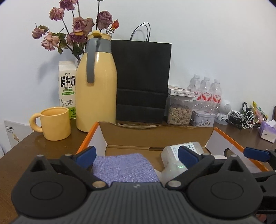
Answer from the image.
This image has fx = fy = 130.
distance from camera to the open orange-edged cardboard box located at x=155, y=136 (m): 0.32
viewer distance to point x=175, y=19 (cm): 49
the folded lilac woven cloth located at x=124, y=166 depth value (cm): 21
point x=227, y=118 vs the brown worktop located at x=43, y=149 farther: point x=227, y=118
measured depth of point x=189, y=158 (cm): 11
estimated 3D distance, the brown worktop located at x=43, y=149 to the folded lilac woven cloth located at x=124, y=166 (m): 0.23
